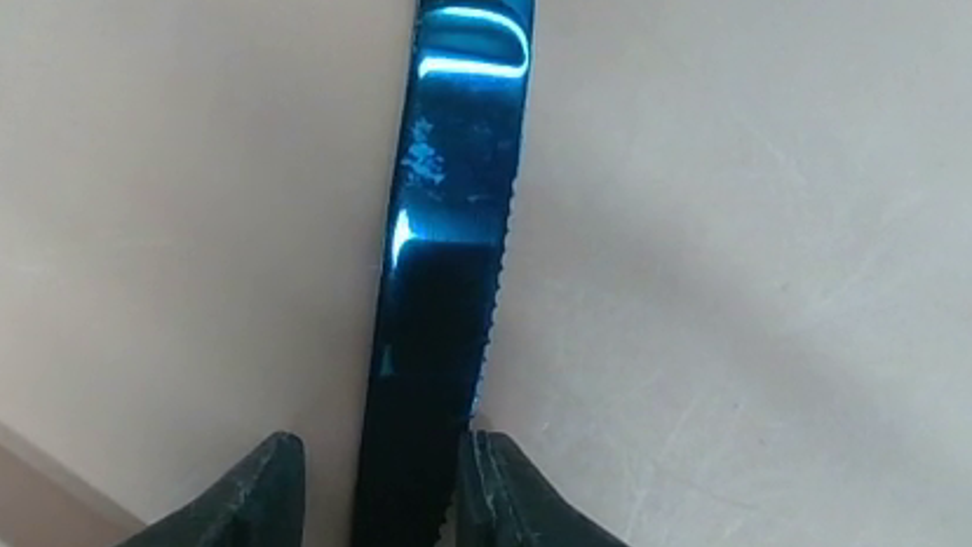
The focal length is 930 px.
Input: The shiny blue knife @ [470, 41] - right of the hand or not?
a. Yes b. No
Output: a.
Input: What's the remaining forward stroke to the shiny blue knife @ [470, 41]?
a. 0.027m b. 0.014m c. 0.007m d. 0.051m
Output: d.
